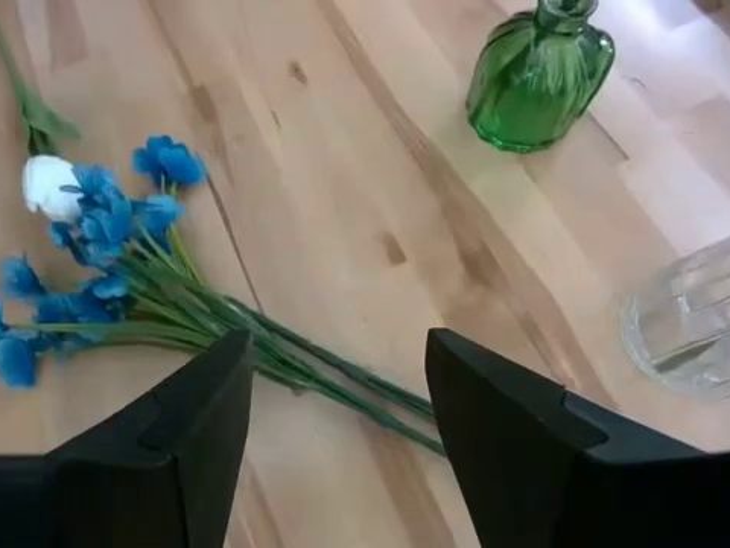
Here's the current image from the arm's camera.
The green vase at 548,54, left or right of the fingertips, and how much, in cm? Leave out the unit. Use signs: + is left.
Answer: -11.0
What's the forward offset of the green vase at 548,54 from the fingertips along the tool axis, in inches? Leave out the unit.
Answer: 6.7
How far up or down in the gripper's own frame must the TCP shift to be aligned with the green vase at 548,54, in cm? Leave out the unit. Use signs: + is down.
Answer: -7.0
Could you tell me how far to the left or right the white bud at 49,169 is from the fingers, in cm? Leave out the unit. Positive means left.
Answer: +16.4
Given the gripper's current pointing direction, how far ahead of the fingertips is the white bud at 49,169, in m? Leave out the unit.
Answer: 0.201
